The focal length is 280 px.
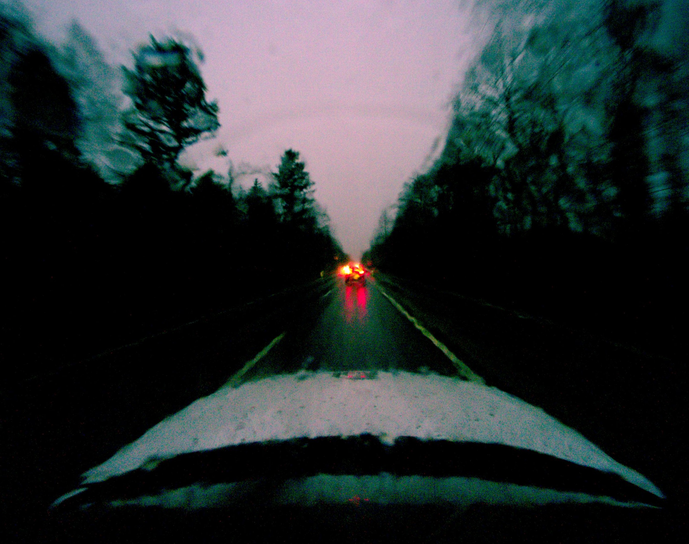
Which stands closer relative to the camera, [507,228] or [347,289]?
[507,228]

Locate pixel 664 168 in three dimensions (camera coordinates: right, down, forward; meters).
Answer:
(10.97, -3.50, 9.28)

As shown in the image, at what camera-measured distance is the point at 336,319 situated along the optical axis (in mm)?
8007

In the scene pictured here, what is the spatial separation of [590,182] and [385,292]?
10412 millimetres

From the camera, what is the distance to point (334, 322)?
7.66 meters

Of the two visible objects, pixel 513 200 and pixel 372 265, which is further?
pixel 372 265

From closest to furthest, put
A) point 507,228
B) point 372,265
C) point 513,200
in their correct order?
point 507,228
point 513,200
point 372,265

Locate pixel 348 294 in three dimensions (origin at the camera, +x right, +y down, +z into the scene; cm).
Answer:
(40, 184, 2349)

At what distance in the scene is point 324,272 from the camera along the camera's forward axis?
49732mm

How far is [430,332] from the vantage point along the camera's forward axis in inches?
258

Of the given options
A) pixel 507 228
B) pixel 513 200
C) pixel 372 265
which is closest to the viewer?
pixel 507 228

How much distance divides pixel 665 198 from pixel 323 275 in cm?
4321

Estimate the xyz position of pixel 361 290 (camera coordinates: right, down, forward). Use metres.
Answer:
(1.49, 1.56, 23.47)

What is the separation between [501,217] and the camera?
18.0m

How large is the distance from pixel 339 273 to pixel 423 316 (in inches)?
602

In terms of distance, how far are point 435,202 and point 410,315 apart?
2314 cm

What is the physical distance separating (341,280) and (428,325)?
16.8 metres

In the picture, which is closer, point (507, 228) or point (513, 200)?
point (507, 228)

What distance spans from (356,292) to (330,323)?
16.0 m

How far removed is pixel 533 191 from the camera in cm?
1344

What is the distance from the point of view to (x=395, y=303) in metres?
11.3

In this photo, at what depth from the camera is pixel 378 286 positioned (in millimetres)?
21465

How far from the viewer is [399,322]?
7.68m
